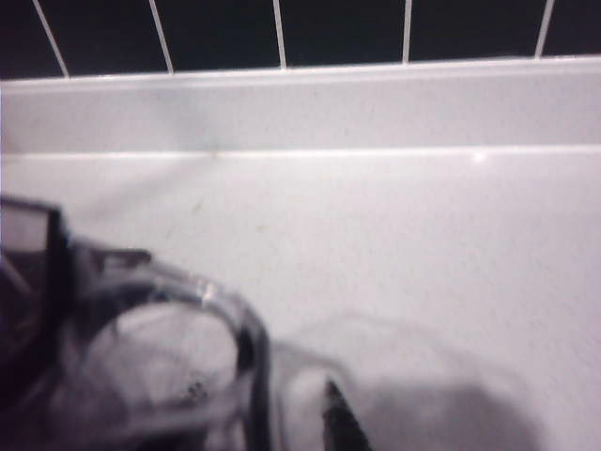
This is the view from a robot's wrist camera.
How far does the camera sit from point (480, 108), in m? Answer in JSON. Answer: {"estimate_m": 0.266}
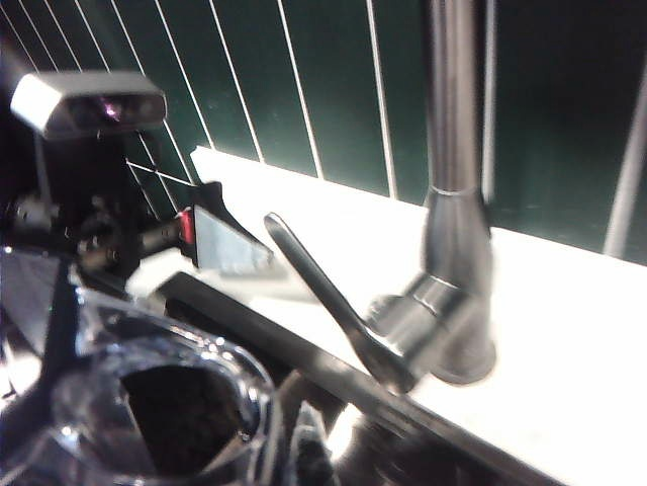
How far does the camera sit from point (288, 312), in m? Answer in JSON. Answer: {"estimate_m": 0.381}
